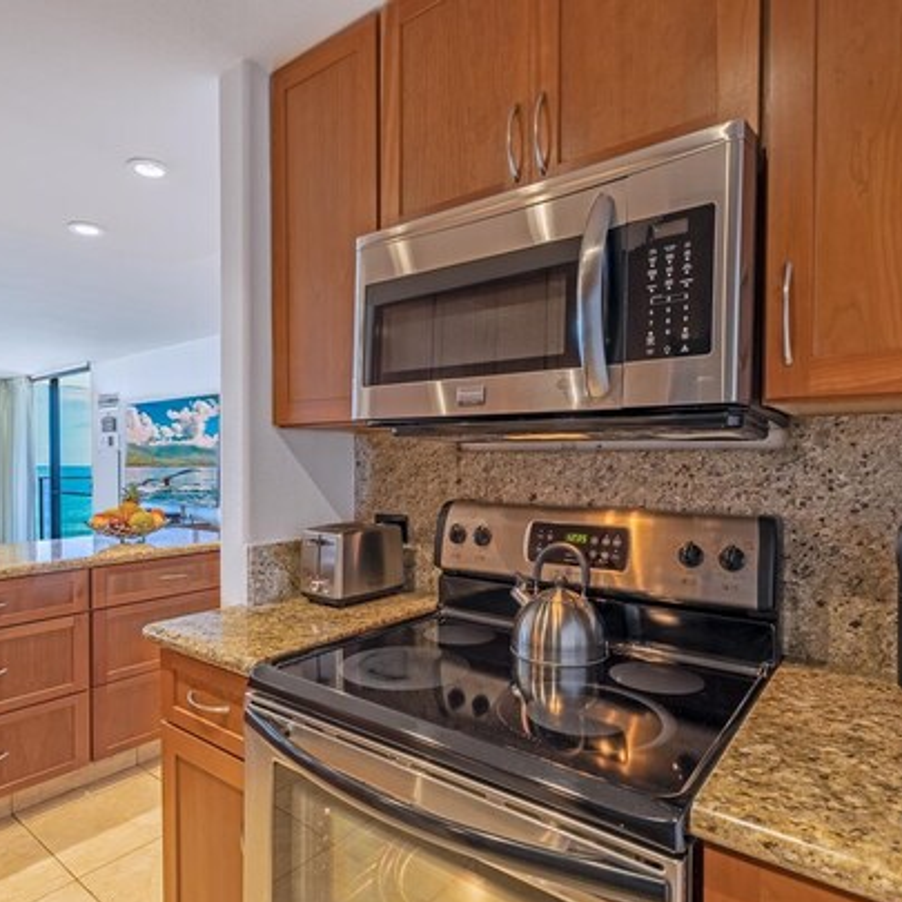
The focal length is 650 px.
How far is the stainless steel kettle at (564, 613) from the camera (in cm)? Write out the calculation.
Endpoints: (560, 541), (560, 669)
Physical size ≈ 23.6 cm
Size in pixels = 669 - 541 = 128 px
Depth = focal length · physical size / size in pixels = 650 · 23.6 / 128 = 119.8 cm
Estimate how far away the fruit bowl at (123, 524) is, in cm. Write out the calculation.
Endpoints: (89, 521), (167, 521)
Physical size ≈ 34.0 cm
Size in pixels = 167 - 89 = 78 px
Depth = focal length · physical size / size in pixels = 650 · 34.0 / 78 = 283.3 cm
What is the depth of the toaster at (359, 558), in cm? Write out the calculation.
Endpoints: (300, 563), (405, 563)
Physical size ≈ 26.2 cm
Size in pixels = 405 - 300 = 105 px
Depth = focal length · physical size / size in pixels = 650 · 26.2 / 105 = 162.2 cm
